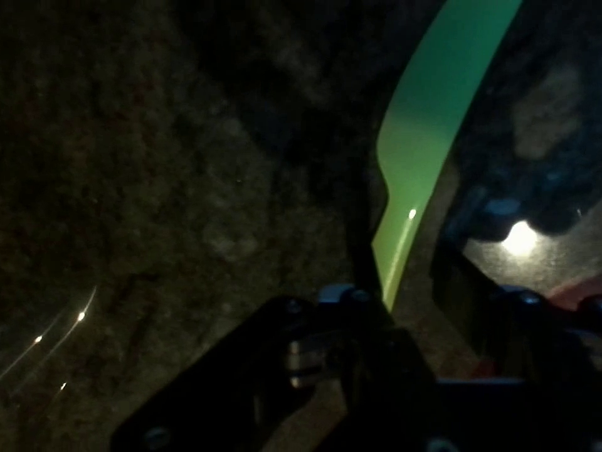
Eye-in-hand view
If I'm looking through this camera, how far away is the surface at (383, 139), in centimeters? I'd estimate 14.8 cm.
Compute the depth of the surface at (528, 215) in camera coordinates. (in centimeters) I'd estimate 14.9 cm.
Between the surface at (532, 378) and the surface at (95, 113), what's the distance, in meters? They're about 0.163 m apart.
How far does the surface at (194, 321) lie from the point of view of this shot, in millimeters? Somewhere near 223 mm.
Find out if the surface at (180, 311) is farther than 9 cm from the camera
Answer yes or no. yes
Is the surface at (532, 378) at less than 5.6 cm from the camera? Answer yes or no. no
